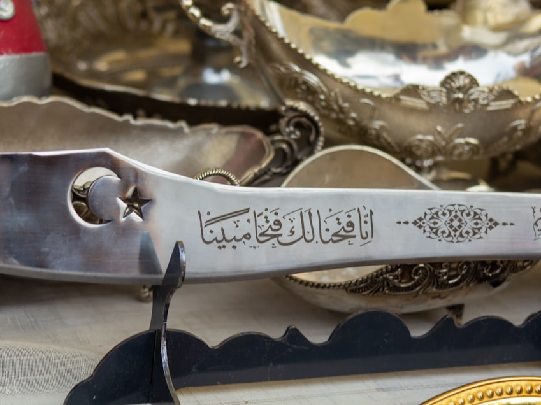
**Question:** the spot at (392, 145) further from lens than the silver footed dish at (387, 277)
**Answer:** Yes

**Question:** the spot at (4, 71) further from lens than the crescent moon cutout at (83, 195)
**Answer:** Yes

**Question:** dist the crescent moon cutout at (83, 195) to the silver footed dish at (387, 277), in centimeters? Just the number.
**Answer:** 20.4

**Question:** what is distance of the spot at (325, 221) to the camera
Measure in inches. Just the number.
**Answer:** 29.6

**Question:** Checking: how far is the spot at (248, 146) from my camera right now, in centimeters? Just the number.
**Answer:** 95.6

